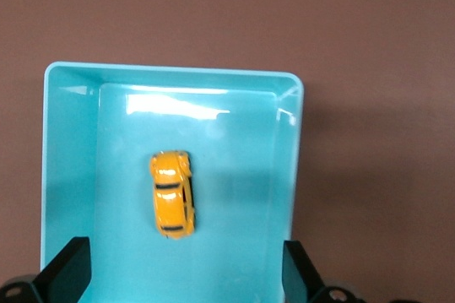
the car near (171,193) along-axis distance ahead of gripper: 8 in
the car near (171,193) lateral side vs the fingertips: left
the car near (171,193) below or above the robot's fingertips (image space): above
